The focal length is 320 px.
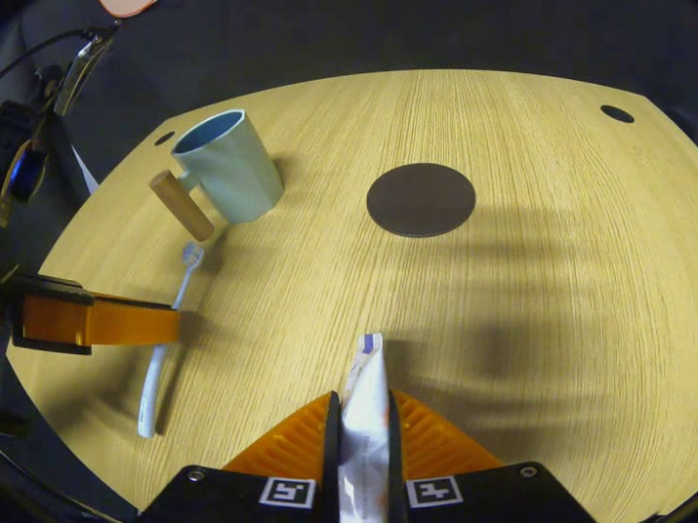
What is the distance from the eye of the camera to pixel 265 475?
7.2 centimetres

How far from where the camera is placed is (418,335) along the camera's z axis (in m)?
0.176

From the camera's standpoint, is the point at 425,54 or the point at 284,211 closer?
the point at 284,211

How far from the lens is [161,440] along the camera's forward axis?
16.2cm

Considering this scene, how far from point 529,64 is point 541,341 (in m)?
0.499

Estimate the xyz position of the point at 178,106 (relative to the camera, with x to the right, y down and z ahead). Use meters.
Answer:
(-0.408, -0.418, 0.575)

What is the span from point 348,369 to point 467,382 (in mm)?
69

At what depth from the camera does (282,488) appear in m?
0.060

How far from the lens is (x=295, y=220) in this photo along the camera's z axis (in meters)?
0.258

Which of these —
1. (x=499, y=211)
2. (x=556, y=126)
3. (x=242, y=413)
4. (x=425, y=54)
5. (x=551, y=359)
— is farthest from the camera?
(x=425, y=54)

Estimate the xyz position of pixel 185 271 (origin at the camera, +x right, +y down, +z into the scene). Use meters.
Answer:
(-0.147, 0.010, 0.255)

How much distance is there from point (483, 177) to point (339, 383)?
0.214 meters

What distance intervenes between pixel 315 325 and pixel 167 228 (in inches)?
8.95

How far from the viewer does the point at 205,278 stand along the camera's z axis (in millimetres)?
243

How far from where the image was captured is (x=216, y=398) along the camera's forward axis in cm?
17.8

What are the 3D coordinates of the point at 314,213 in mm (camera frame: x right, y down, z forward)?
(-29, -46, 258)

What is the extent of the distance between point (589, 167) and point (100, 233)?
2.030 ft

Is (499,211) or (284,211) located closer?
(499,211)

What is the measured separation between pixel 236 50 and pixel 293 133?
31.3 centimetres

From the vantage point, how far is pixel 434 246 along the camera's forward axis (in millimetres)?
211

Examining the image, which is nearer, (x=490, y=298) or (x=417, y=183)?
(x=490, y=298)

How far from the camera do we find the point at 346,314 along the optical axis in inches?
7.71

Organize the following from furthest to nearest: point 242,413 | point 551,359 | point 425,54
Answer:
point 425,54
point 242,413
point 551,359
